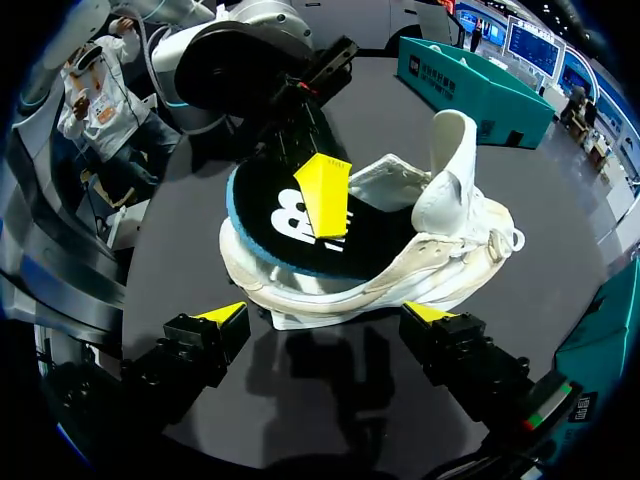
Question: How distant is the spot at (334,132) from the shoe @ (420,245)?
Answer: That's roughly 29.6 cm.

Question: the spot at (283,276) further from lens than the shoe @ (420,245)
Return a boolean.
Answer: true

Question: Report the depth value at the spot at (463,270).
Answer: About 14.7 cm.

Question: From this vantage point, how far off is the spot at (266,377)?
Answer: It's 16.4 cm away.

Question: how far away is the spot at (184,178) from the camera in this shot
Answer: About 32.0 cm from the camera.

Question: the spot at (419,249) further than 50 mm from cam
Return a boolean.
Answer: true

